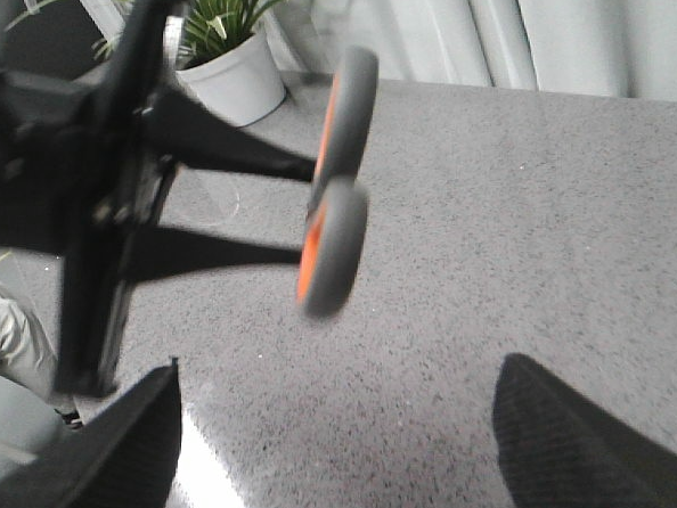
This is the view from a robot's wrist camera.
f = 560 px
Prompt: How far does the green plant at pixel (237, 68) lie from the point of view of this shot?
1) 670 millimeters
2) 974 millimeters
Response: 2) 974 millimeters

Prompt: Which one is closer to the lens, the spot at pixel (497, 390) or the spot at pixel (635, 497), in this image?
1) the spot at pixel (635, 497)
2) the spot at pixel (497, 390)
Response: 1) the spot at pixel (635, 497)

Prompt: Which is at less depth: the spot at pixel (266, 335) or the spot at pixel (209, 469)?
1) the spot at pixel (266, 335)
2) the spot at pixel (209, 469)
Response: 2) the spot at pixel (209, 469)

Prompt: dist the green plant at pixel (237, 68) to the spot at pixel (14, 158)?
1) 199 millimeters
2) 521 millimeters
3) 322 millimeters
4) 843 millimeters
Response: 4) 843 millimeters

